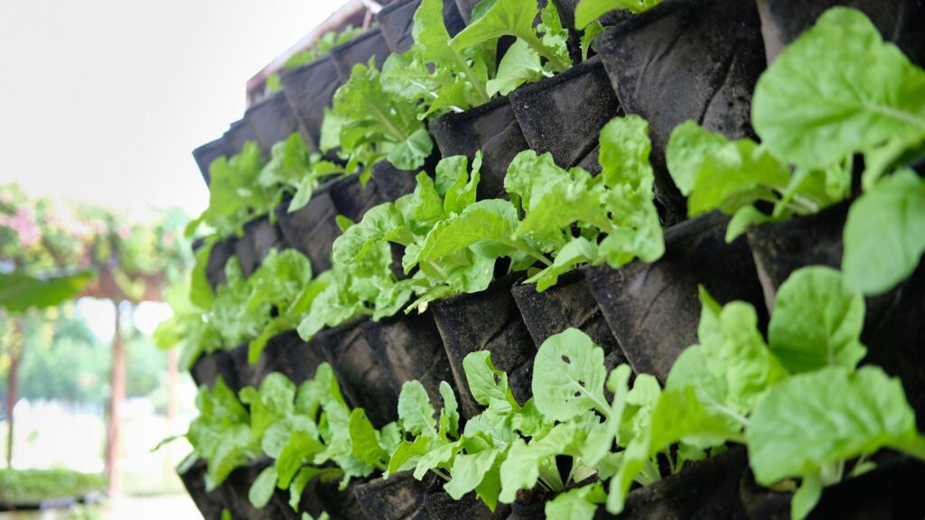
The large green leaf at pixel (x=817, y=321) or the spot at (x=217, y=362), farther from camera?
The spot at (x=217, y=362).
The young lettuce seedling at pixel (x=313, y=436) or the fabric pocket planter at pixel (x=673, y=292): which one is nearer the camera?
The fabric pocket planter.
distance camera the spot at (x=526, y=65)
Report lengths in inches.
58.3 in.
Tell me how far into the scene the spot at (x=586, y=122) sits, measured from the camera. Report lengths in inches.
55.1 in.
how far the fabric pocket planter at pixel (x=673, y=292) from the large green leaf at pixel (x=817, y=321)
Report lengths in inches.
7.2 in.
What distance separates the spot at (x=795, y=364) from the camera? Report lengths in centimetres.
107.2 cm.
